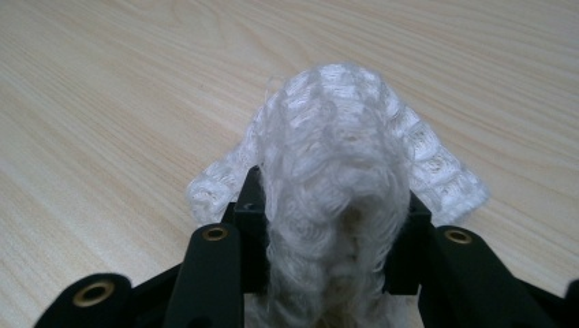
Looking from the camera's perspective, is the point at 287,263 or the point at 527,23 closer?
the point at 287,263

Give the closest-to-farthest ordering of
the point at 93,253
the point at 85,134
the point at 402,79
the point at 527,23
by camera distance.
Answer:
the point at 93,253 → the point at 85,134 → the point at 402,79 → the point at 527,23

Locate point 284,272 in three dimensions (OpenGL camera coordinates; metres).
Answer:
(-0.001, -0.026, -0.071)

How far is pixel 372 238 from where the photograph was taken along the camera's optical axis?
7.0cm

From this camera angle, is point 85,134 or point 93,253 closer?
point 93,253

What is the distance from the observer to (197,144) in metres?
0.150

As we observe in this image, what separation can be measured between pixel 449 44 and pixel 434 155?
131 millimetres

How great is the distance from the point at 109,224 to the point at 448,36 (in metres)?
0.227

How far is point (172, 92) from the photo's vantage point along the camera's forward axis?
16.8 cm

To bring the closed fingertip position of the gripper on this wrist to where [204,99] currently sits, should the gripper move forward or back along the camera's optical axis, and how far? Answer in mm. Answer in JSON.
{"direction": "forward", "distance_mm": 53}

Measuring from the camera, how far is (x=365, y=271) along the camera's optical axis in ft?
0.242

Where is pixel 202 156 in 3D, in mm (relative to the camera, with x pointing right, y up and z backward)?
(-43, 4, -147)

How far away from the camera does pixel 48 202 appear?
0.436ft

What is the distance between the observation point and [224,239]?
0.216 feet

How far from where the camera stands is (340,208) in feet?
0.212

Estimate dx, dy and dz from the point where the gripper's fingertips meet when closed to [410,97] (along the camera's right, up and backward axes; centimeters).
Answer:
(6.0, 4.4, -5.6)

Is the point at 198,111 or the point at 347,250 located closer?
the point at 347,250

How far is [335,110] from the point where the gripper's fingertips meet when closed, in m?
0.039

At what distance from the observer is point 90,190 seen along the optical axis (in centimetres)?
13.6

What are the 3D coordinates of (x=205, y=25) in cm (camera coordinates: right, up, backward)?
(-5.6, 9.3, -19.9)

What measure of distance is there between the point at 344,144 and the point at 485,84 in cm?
15.4

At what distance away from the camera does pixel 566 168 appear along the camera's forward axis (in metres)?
0.146

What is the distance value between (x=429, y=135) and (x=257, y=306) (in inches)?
3.12

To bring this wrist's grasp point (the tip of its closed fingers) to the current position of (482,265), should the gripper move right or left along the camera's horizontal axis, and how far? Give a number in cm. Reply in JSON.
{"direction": "right", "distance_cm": 2.9}

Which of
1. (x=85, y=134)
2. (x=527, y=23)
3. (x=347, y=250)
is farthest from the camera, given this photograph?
(x=527, y=23)

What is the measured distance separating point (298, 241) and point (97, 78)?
0.551 ft

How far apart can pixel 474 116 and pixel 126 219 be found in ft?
0.602
